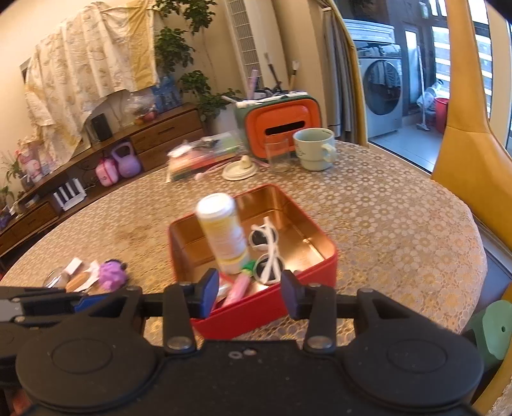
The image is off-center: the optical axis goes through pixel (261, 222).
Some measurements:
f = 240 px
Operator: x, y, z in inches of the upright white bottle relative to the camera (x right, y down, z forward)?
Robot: -1.2, 0.7, 10.6
